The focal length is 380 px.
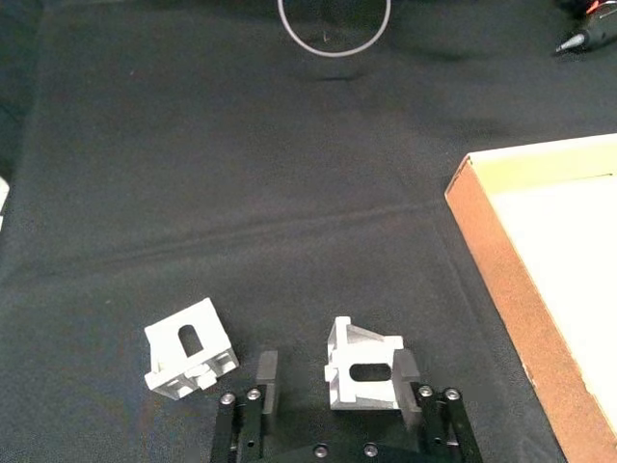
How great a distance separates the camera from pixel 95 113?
266 mm

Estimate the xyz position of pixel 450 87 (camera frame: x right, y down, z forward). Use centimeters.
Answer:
(11.7, -11.9, 30.9)

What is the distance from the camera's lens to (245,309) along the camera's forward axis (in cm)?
20.5

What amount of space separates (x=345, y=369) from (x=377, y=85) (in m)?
0.230

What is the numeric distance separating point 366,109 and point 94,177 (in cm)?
19.6

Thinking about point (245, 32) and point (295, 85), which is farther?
point (245, 32)

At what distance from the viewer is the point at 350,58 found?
318 millimetres

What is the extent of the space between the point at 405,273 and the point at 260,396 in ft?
0.391

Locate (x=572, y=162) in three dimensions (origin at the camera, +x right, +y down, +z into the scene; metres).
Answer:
(0.173, -0.046, 0.246)

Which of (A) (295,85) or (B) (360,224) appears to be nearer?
(B) (360,224)

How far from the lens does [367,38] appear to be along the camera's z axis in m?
0.332

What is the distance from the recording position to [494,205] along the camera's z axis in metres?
0.206

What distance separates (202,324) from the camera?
19.2 centimetres

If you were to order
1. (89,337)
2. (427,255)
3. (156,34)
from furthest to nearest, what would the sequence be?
(156,34), (427,255), (89,337)

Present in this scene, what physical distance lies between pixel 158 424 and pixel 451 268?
0.177 metres

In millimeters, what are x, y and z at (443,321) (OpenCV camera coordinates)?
(75, 49, 209)

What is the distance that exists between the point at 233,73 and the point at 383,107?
0.392 feet

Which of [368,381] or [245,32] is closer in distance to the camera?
[368,381]

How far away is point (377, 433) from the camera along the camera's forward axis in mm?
180

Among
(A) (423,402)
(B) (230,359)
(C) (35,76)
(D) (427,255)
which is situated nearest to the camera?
(A) (423,402)

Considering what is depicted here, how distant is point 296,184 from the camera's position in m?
0.249

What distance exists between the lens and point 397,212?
0.799 feet

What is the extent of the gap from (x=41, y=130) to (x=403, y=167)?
0.248 m
